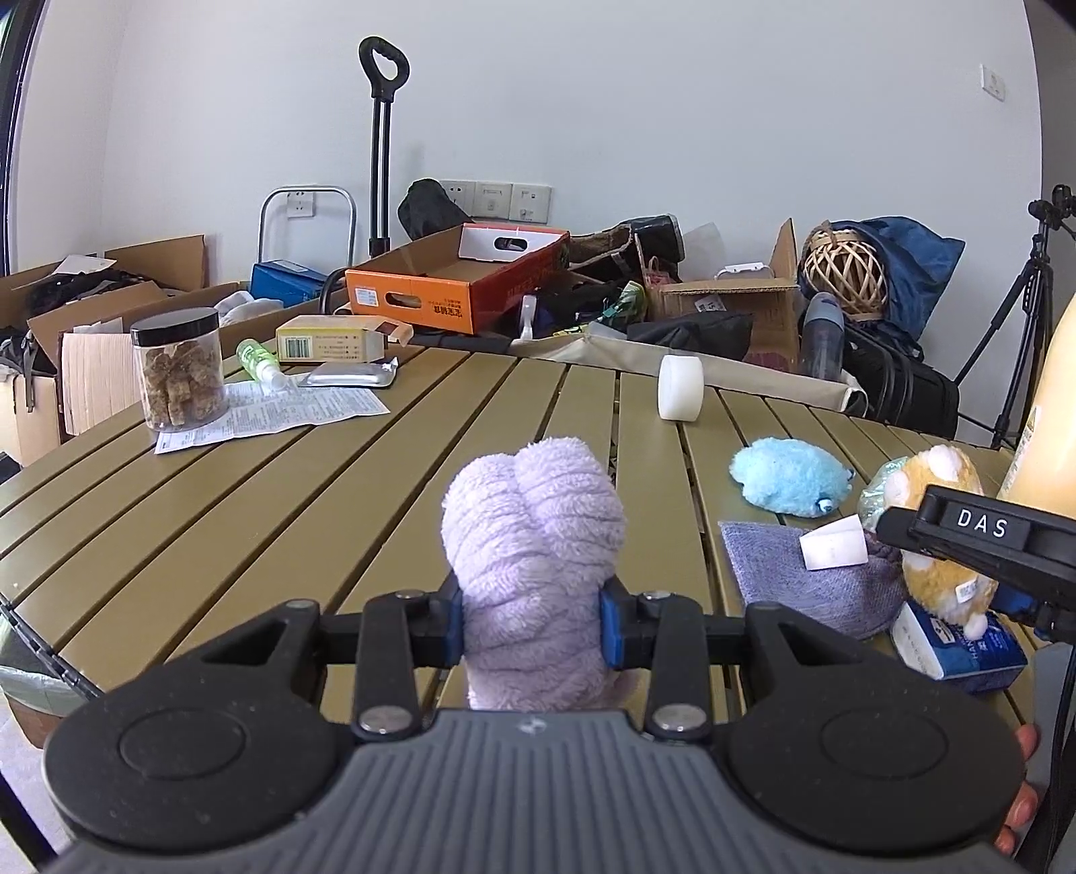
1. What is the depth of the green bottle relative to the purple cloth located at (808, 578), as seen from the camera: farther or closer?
Farther.
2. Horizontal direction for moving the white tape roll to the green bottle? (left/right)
Left.
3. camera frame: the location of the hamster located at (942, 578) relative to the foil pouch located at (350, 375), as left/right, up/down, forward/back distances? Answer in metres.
0.366m to the right, 0.131m down and 0.310m back.
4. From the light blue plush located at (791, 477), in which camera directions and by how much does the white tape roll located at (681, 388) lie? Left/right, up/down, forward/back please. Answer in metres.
0.042m to the left, 0.072m up and 0.123m forward.
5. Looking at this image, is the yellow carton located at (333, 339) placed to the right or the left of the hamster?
Left.
